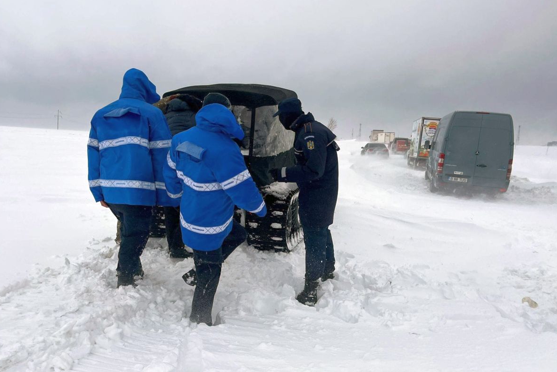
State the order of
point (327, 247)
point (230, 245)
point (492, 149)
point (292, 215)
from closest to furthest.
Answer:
point (230, 245) < point (327, 247) < point (292, 215) < point (492, 149)

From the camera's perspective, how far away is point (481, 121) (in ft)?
31.1

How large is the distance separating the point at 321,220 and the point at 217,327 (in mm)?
1266

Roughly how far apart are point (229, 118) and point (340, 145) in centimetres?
4589

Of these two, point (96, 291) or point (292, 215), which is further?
point (292, 215)

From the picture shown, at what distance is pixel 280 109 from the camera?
3.08m

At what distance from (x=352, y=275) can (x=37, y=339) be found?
2766mm

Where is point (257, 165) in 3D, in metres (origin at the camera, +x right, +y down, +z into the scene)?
(-0.25, -0.24, 3.91)

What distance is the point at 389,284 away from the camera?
3.32 meters

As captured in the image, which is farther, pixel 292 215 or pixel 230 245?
pixel 292 215

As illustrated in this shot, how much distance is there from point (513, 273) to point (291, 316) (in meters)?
2.81

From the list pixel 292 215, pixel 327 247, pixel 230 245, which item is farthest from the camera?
pixel 292 215

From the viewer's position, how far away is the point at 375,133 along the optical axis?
49.6 meters

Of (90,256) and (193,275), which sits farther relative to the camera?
(90,256)

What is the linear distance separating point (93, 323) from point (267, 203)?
217 centimetres

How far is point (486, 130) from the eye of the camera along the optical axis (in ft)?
30.9

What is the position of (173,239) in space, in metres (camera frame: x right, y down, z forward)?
(-1.17, 0.60, 3.62)

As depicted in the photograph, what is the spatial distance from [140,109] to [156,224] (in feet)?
6.13

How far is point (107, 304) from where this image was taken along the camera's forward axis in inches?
99.7

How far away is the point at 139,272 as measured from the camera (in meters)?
3.10

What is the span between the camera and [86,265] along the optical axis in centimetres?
342

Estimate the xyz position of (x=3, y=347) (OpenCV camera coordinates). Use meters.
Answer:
(-1.64, 0.97, 1.93)

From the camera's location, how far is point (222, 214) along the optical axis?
245 cm
